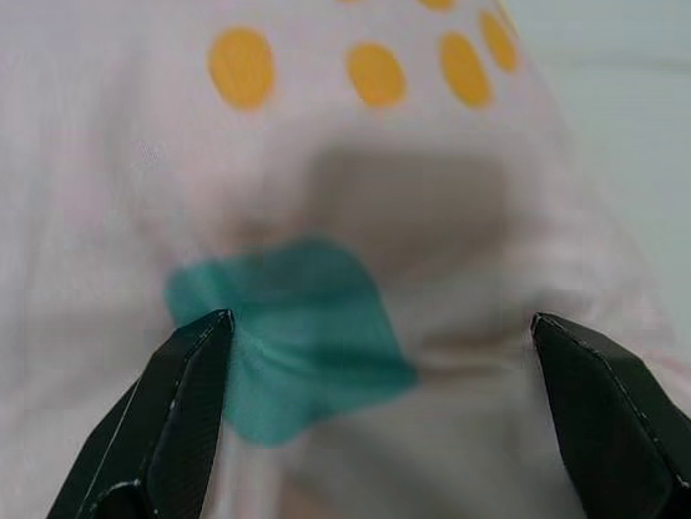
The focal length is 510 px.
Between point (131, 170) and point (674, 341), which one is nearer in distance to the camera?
point (131, 170)

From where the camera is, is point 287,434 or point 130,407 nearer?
point 130,407

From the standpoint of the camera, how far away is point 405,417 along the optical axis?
105mm

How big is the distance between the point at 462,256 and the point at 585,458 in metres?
0.045

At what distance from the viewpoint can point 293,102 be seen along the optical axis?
9.9cm

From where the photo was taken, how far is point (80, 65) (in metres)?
0.091

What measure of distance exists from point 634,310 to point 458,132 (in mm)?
63

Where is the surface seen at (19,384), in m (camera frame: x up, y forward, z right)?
(-0.022, 0.086, -0.056)

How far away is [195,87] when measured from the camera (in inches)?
3.74

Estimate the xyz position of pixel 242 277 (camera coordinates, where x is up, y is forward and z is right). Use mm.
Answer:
(-4, 101, -21)

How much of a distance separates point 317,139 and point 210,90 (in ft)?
0.073

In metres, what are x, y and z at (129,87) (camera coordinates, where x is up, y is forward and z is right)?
(0.032, 0.093, -0.040)

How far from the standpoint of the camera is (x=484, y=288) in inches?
4.37

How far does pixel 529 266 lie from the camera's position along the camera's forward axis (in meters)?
0.114

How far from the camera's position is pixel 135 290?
9.5 cm

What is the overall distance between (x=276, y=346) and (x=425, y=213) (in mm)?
42

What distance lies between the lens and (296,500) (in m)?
0.100

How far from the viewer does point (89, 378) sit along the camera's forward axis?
0.091m

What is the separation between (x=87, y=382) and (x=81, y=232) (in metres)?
0.027

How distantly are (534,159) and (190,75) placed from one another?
0.079 meters

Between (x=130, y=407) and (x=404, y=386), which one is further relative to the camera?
(x=404, y=386)
